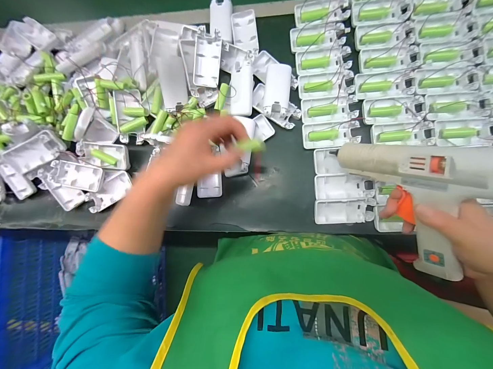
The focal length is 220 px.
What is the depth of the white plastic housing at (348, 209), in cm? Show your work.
Edges: (314, 213), (373, 210)
Physical size ≈ 9.9 cm
Size in pixels = √((373 - 314)² + (213 - 210)²) = 59 px
Distance from the camera = focal length · physical size / size in pixels = 220 · 9.9 / 59 = 36.9 cm
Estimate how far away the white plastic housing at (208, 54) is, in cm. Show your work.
Edges: (205, 30), (200, 86)
Physical size ≈ 10.0 cm
Size in pixels = √((205 - 200)² + (86 - 30)²) = 56 px
Distance from the camera = focal length · physical size / size in pixels = 220 · 10.0 / 56 = 39.3 cm
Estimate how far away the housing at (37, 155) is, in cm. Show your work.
Edges: (11, 166), (60, 139)
Physical size ≈ 10.3 cm
Size in pixels = √((60 - 11)² + (166 - 139)²) = 56 px
Distance from the camera = focal length · physical size / size in pixels = 220 · 10.3 / 56 = 40.5 cm
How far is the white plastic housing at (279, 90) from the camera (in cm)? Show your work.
Edges: (281, 63), (275, 113)
Physical size ≈ 9.0 cm
Size in pixels = √((281 - 275)² + (113 - 63)²) = 50 px
Distance from the camera = focal length · physical size / size in pixels = 220 · 9.0 / 50 = 39.6 cm
